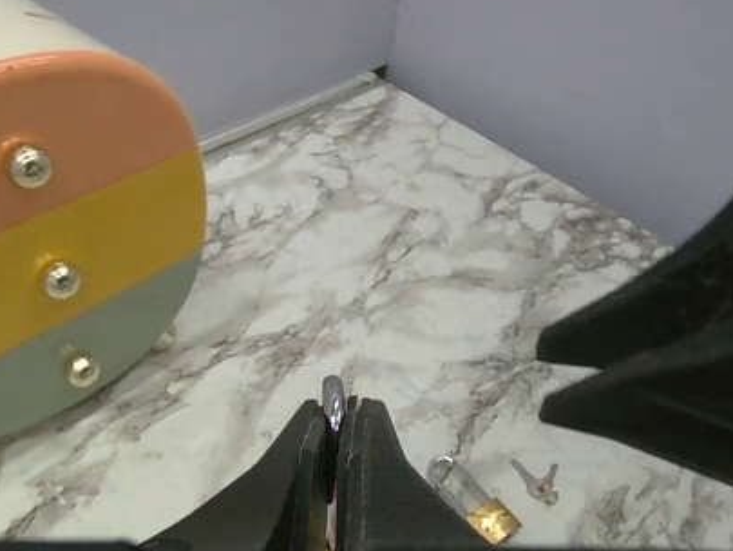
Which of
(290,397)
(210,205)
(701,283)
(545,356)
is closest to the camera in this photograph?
(701,283)

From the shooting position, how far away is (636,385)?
0.251 meters

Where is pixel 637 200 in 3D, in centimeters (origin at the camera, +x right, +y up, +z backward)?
(29.6, 8.1, -77.7)

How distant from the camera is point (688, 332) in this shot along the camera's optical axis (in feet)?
0.931

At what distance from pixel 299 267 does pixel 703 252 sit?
1.336 ft

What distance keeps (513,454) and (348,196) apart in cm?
31.7

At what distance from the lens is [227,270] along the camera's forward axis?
61.6cm

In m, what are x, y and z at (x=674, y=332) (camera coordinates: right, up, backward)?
(0.125, -0.023, -0.284)

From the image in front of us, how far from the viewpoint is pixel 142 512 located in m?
0.444

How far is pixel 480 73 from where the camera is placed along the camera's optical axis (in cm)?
85.5

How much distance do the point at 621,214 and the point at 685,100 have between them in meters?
0.143

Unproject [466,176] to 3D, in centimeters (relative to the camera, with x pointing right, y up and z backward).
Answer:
(10.6, 10.4, -76.6)

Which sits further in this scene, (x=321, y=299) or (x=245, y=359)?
(x=321, y=299)

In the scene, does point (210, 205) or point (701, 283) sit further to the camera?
point (210, 205)

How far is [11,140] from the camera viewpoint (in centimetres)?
34.4

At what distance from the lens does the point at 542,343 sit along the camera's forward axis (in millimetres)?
296

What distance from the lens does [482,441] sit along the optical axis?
516 mm

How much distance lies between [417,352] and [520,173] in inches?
11.92

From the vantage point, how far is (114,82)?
1.226ft

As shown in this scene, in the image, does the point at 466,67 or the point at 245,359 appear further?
the point at 466,67

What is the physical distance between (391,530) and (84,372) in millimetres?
414

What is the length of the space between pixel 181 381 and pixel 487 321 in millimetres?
259

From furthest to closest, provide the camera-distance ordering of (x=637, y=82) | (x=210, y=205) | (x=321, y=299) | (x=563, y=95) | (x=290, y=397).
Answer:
(x=563, y=95) > (x=637, y=82) > (x=210, y=205) > (x=321, y=299) > (x=290, y=397)
